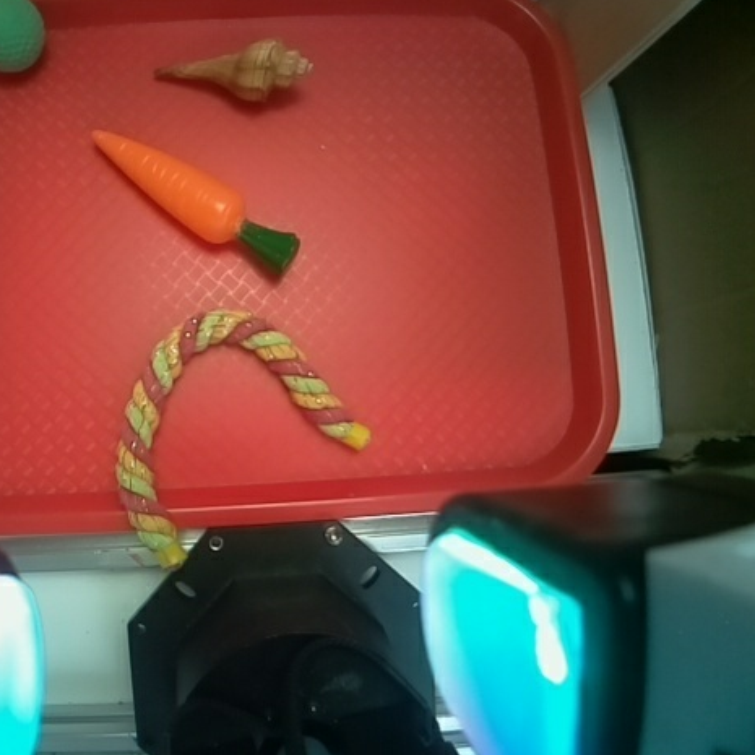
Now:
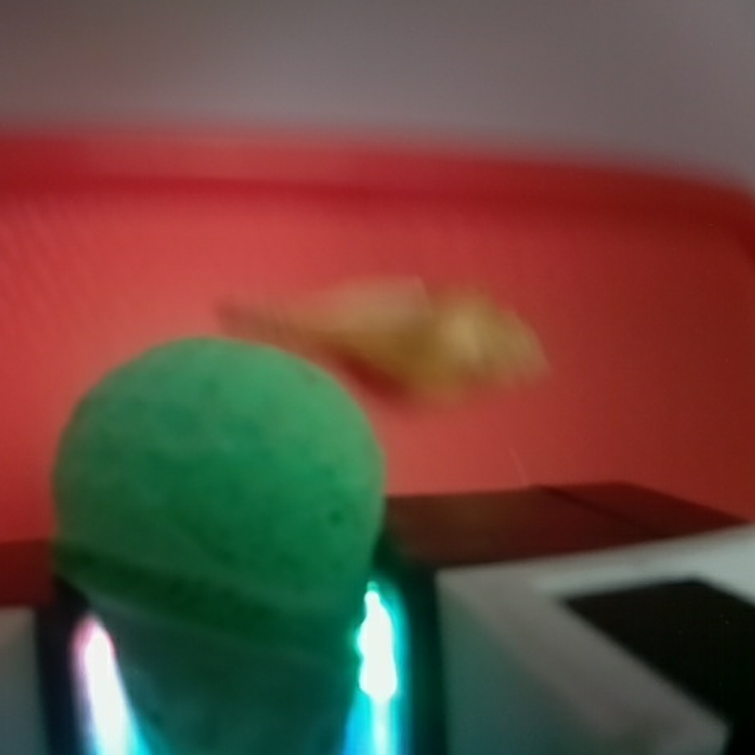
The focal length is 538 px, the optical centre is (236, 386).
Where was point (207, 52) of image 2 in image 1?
out of view
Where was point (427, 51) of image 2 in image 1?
out of view
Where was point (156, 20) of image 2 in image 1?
out of view
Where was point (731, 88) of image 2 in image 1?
out of view
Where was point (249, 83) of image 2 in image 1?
out of view
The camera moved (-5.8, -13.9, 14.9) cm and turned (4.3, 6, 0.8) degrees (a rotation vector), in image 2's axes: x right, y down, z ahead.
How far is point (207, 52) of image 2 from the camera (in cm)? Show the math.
Same point in image 1: out of view, so can't triangulate
Depth by eye ≈ 15.4 cm
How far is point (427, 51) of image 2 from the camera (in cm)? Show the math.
Same point in image 1: out of view, so can't triangulate
Depth by eye ≈ 16.1 cm
